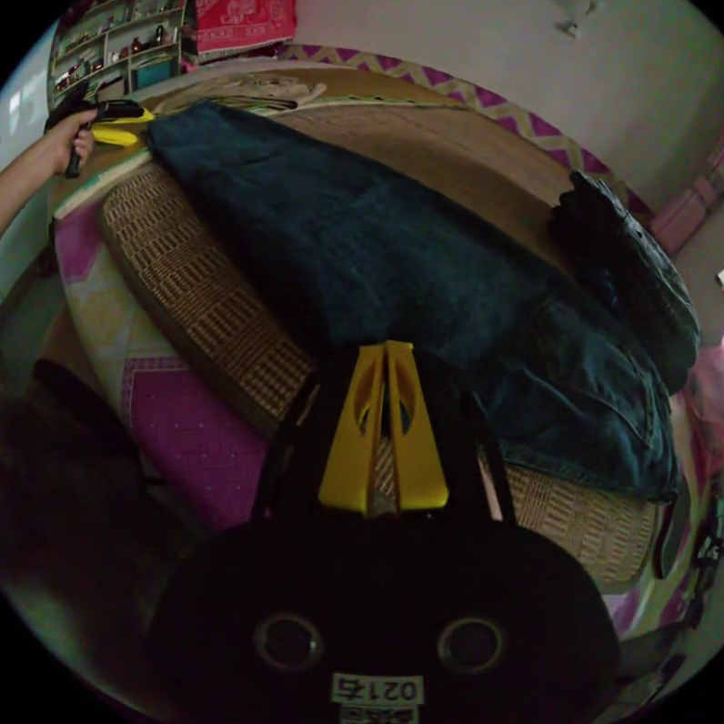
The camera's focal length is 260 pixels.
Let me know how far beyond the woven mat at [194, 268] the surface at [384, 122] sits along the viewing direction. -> Around 317mm
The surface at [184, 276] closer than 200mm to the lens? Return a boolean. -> False
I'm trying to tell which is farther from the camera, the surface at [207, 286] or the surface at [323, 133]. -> The surface at [323, 133]
